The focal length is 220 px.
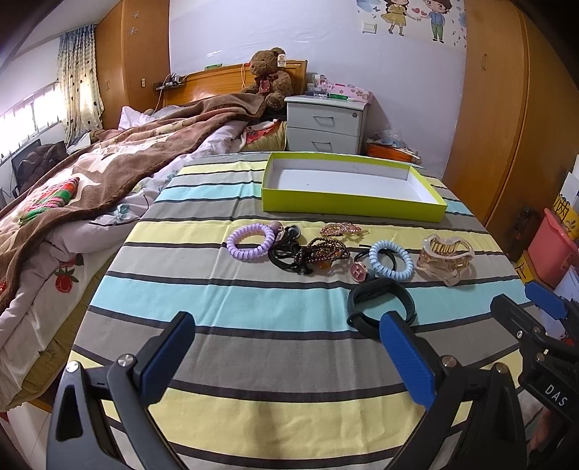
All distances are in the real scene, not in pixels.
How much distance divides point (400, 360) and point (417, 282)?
0.15 meters

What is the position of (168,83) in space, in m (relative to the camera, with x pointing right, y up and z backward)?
(-1.086, 1.519, -1.403)

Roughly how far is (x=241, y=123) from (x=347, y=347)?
1.06 m

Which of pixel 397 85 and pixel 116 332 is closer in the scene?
pixel 116 332

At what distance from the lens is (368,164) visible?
1.268 feet

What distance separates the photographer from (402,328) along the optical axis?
3.51 inches

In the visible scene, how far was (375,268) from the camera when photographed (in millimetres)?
213

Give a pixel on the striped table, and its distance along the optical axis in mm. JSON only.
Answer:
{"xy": [253, 362], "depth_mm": 151}

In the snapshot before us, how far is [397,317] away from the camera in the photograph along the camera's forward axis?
0.10m

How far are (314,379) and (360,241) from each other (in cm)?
16.9

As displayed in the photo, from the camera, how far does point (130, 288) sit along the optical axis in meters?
0.19

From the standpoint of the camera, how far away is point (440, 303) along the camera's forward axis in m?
0.18

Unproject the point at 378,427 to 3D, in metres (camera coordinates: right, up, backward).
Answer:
(0.065, -0.125, -0.108)

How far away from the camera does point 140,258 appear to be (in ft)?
0.74

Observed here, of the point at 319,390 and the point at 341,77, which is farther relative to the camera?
the point at 341,77

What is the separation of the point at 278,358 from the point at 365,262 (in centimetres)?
13.8

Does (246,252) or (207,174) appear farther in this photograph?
(207,174)

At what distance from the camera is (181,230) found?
0.27 meters
